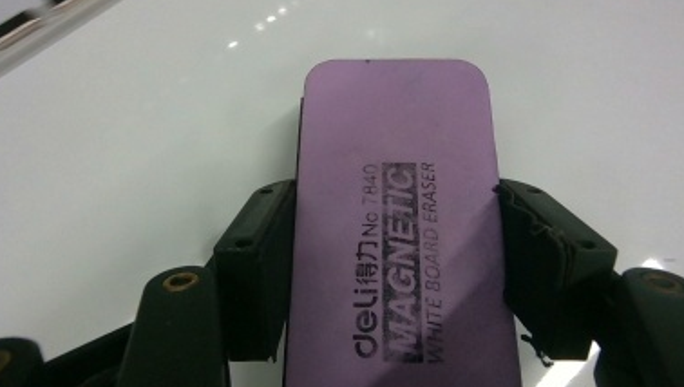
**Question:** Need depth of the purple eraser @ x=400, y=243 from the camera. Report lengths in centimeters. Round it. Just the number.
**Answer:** 8

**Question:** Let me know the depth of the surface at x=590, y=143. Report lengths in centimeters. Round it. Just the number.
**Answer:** 13

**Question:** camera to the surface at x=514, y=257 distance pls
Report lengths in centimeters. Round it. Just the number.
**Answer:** 8

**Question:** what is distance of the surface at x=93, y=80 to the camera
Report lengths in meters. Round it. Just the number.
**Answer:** 0.15

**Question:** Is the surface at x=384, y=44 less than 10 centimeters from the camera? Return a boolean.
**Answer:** False

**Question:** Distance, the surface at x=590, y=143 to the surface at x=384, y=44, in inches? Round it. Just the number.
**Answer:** 3

